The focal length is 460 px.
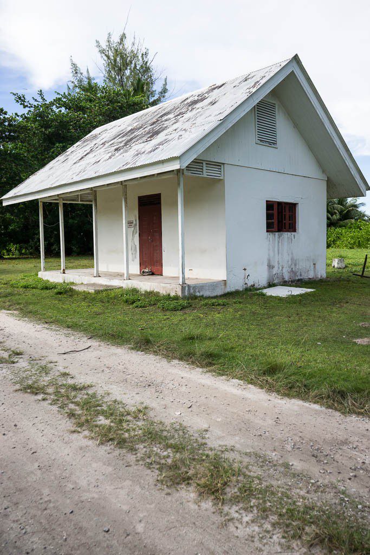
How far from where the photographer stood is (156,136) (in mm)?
11484

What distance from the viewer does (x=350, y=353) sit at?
17.9ft

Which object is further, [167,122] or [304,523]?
[167,122]

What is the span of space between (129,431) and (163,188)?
32.4ft

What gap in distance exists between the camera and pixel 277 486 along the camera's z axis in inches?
109

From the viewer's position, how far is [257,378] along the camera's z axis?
15.4ft

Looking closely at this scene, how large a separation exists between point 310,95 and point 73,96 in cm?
1968

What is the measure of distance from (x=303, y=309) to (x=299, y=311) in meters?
0.24

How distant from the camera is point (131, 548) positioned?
2.30 metres

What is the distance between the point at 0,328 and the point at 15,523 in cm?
532

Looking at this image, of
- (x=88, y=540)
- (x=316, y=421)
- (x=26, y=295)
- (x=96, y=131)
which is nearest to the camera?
(x=88, y=540)

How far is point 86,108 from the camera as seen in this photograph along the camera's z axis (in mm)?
27047

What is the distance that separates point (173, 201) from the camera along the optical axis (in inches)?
489

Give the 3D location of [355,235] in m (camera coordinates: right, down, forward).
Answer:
(12.14, -2.99, 32.44)

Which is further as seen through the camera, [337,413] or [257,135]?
[257,135]

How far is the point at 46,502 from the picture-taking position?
2664 mm

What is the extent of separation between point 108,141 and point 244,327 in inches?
393

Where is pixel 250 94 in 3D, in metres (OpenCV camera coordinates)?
(1.50, -4.17, 10.41)

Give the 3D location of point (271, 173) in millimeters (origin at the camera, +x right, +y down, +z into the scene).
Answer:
(2335, -2810, 12289)

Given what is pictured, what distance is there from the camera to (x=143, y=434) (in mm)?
3465

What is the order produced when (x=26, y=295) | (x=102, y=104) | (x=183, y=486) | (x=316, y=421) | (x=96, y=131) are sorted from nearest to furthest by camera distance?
(x=183, y=486), (x=316, y=421), (x=26, y=295), (x=96, y=131), (x=102, y=104)

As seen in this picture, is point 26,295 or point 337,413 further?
point 26,295

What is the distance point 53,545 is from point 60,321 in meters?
5.78
